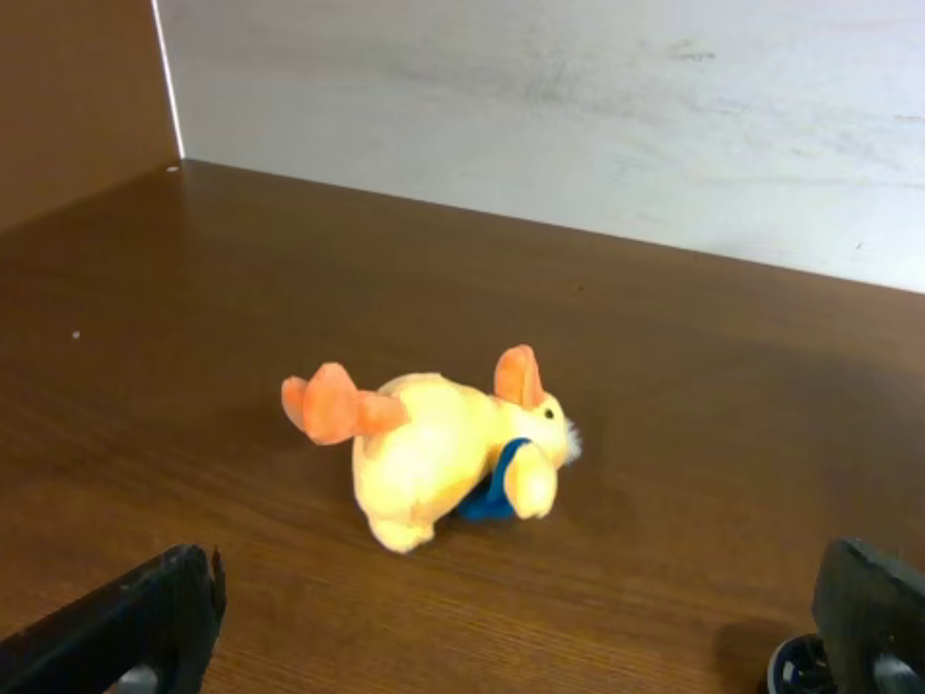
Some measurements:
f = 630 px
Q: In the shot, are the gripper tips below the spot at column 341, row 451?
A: yes
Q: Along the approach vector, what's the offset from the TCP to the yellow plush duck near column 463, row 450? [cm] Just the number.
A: 16.1
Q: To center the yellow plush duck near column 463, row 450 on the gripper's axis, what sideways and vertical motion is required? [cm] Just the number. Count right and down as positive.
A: -2.7, 9.0
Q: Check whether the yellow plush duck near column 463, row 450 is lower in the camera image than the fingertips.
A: no
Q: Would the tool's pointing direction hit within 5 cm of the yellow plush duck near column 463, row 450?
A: no
